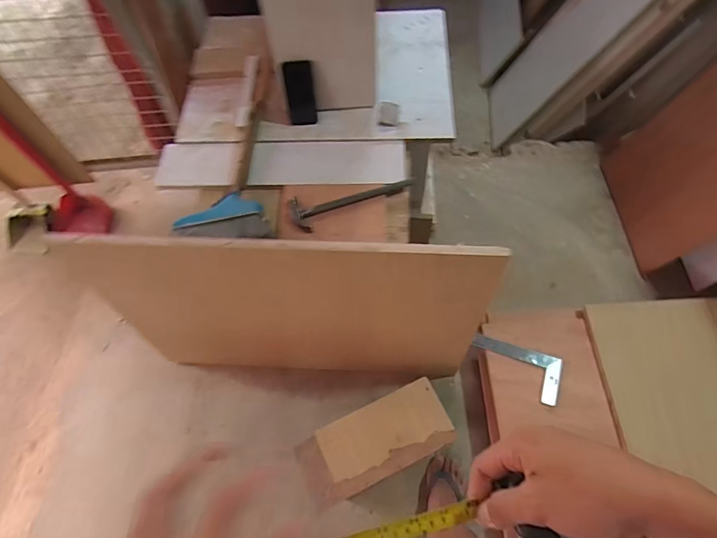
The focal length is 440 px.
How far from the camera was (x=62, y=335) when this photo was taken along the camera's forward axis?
163.9cm

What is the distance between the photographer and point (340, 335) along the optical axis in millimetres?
1253

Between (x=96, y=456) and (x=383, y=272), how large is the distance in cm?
106.1

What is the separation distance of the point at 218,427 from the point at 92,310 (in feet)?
2.65

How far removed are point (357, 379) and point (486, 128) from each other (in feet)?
5.05

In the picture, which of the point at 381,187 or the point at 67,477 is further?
the point at 67,477

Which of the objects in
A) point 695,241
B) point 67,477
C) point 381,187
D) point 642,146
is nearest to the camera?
point 381,187

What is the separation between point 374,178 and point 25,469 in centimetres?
146.2

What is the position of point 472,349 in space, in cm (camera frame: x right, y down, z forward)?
(35.0, 24.7, 135.8)

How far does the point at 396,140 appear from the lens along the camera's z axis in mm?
1202

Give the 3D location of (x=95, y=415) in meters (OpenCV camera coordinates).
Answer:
(-0.835, 0.462, 1.373)

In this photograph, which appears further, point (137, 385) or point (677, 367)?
point (137, 385)

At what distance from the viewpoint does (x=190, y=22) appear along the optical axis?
1.38m

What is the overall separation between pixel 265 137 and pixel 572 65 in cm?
182.6

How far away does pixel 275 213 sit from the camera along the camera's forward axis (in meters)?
1.09

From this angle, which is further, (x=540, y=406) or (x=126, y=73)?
(x=126, y=73)

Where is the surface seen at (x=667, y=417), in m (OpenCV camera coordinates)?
(0.797, 0.383, 1.145)

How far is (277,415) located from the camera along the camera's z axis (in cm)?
130.6

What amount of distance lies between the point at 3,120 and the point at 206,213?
3.108ft

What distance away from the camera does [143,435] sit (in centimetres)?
133.9

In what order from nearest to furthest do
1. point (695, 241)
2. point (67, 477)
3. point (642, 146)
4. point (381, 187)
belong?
point (381, 187)
point (67, 477)
point (695, 241)
point (642, 146)

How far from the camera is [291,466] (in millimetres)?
1254

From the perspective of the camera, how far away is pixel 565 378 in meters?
1.23
